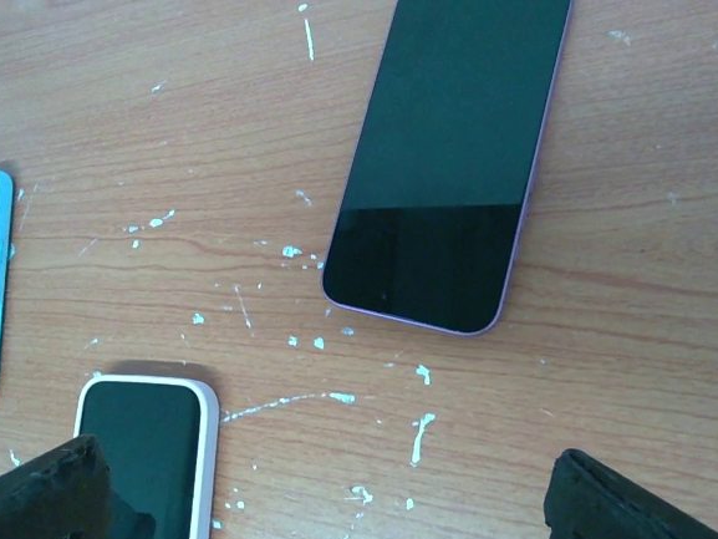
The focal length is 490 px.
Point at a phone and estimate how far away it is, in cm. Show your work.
Position in the image: (438, 187)
Opposite edges: (362, 131), (533, 172)
Apparent span = √((533 − 362)² + (172 − 131)²) = 176 px
Real span ≈ 7.1 cm
Distance = focal length × real span ÷ apparent span = 490 × 7.1 ÷ 176 = 19.8 cm
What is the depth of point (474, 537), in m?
0.171
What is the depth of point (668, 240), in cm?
16.3
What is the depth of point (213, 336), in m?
0.228
